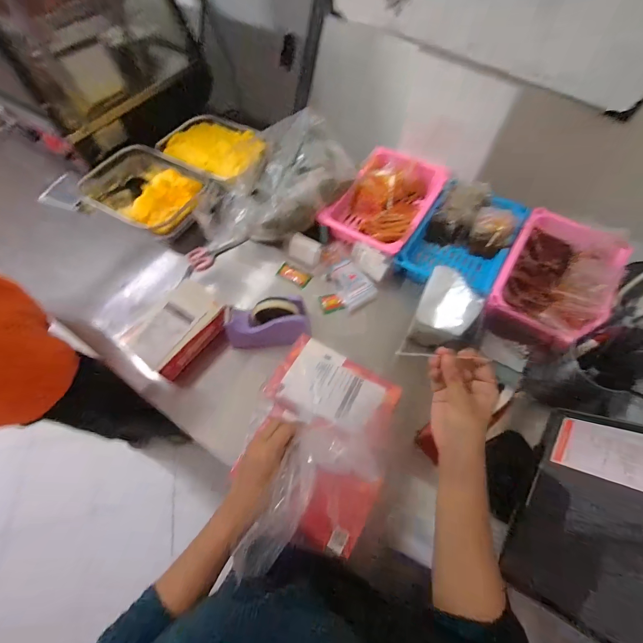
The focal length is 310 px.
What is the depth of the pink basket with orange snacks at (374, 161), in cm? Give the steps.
Edge pixels: (415, 158), (351, 243)
Physical span ~ 25.6 cm
Span in the image = sqrt((415 - 351)**2 + (243 - 158)**2) = 106 px
Depth = focal length * physical span / span in the image = 310 * 25.6 / 106 = 74.9 cm
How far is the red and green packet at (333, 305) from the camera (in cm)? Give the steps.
Edge pixels: (320, 307), (342, 300)
Physical span ~ 4.8 cm
Span in the image = sqrt((342 - 320)**2 + (307 - 300)**2) = 23 px
Depth = focal length * physical span / span in the image = 310 * 4.8 / 23 = 64.7 cm
